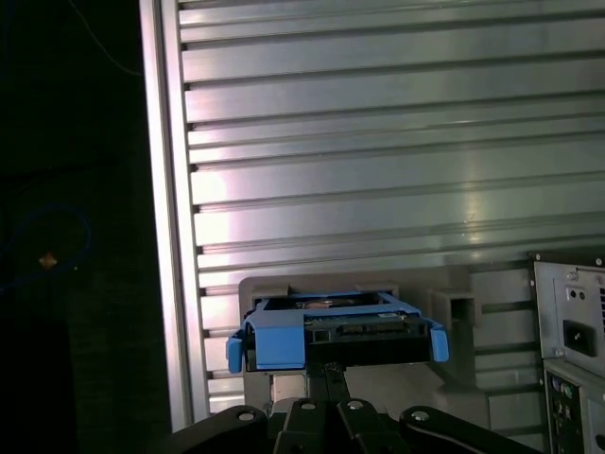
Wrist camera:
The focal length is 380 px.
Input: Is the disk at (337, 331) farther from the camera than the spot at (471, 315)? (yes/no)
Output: No.
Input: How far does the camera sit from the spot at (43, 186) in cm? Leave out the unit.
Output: 119.1
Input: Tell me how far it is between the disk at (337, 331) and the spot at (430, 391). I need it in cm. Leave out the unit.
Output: 7.8
